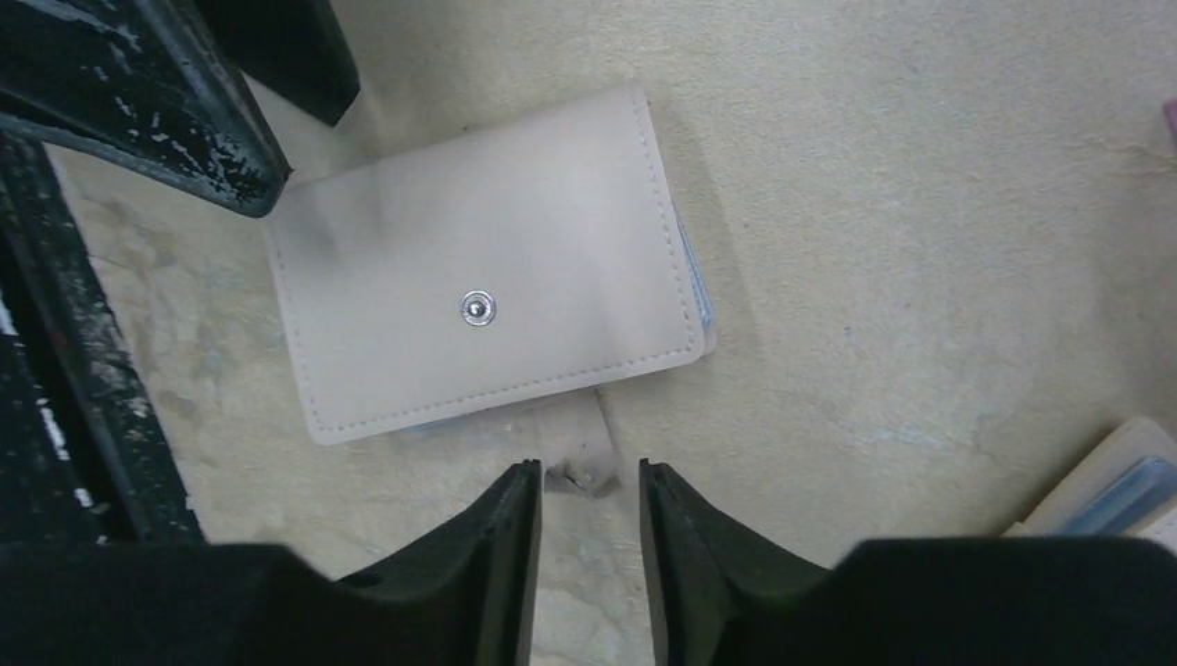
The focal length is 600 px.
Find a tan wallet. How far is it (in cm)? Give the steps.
Position in the image: (483, 267)
Edge pixels: (288, 337), (676, 217)
Span in the image = √((676 − 288)² + (337 − 217)²) = 406 px
True span ≈ 10.6 cm
Depth = focal length × true span / span in the image = 600 × 10.6 / 406 = 15.7 cm
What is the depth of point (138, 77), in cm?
9.9
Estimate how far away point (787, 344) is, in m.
0.176
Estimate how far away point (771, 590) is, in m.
0.063
